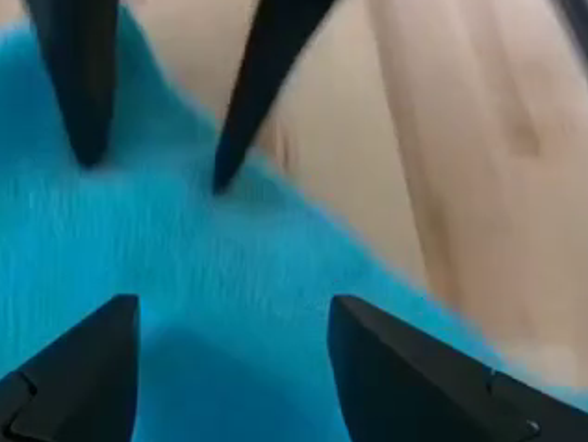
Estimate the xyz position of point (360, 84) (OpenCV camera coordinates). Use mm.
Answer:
(23, -50, 227)

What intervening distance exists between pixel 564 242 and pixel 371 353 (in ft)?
0.493

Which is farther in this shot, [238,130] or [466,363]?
[238,130]

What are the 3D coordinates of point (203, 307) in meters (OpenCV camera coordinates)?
(-0.025, 0.023, 0.159)

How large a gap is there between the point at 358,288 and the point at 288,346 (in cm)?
2.9

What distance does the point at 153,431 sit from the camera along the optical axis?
0.139 m

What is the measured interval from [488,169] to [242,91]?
0.105 m

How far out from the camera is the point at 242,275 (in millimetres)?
168

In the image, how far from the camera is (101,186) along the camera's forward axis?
0.167 metres

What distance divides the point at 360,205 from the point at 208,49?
0.253 ft

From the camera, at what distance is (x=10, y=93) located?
0.170m

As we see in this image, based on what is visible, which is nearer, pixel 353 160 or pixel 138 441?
pixel 138 441

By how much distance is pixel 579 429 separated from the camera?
0.220ft

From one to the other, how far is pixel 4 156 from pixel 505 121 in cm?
18.0

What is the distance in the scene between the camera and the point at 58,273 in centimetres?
15.1

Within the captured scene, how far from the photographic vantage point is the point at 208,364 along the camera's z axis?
0.152 meters

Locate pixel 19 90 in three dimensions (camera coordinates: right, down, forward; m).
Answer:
(-0.083, -0.040, 0.172)

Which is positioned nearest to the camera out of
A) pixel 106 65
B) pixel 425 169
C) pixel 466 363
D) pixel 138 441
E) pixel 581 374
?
pixel 466 363

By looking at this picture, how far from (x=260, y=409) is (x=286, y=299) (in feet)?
0.103

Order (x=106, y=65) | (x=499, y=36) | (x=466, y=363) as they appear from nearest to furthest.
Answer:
(x=466, y=363) < (x=106, y=65) < (x=499, y=36)

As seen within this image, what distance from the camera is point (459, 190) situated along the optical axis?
0.703 ft

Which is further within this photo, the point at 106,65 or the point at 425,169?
the point at 425,169

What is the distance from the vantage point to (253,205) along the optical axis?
181mm
